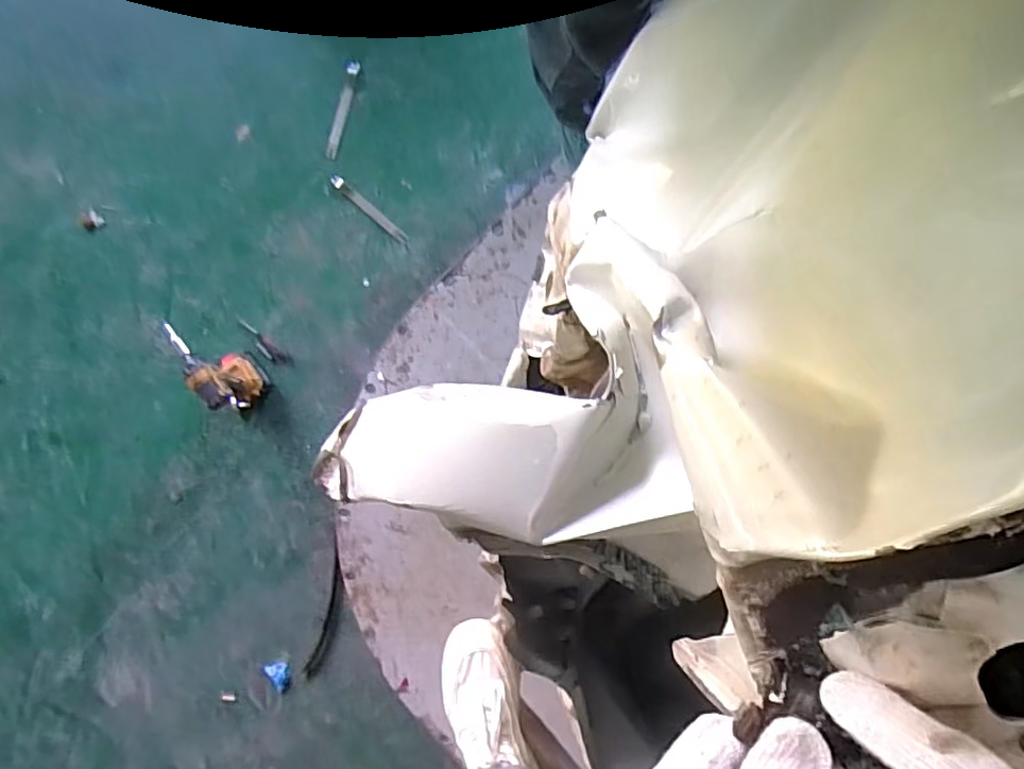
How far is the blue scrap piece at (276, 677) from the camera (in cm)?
164.0
